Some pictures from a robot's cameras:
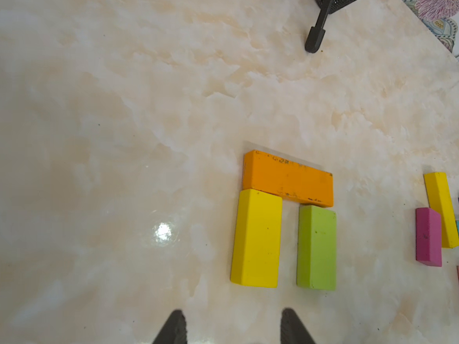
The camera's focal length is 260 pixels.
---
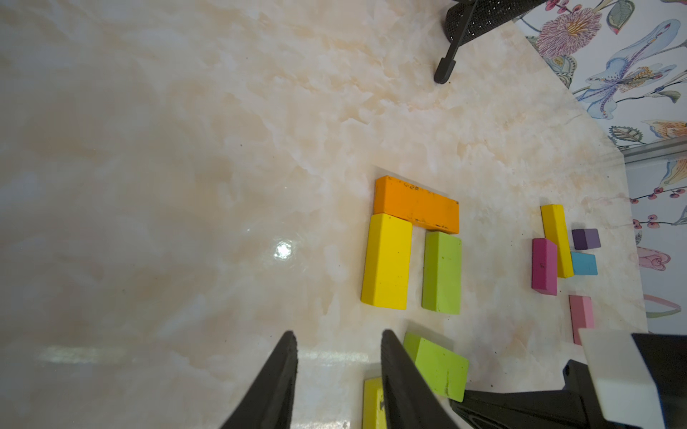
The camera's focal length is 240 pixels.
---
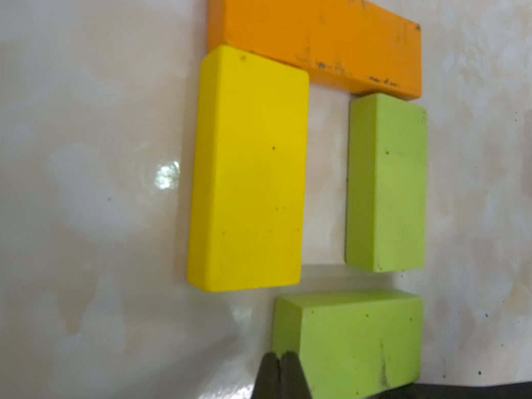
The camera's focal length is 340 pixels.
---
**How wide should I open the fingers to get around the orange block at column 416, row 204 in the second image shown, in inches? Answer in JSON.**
{"answer_in": 1.2}

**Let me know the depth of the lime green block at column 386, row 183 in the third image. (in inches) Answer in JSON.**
{"answer_in": 4.9}

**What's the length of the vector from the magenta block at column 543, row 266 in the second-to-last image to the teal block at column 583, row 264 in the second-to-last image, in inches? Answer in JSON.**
{"answer_in": 4.8}

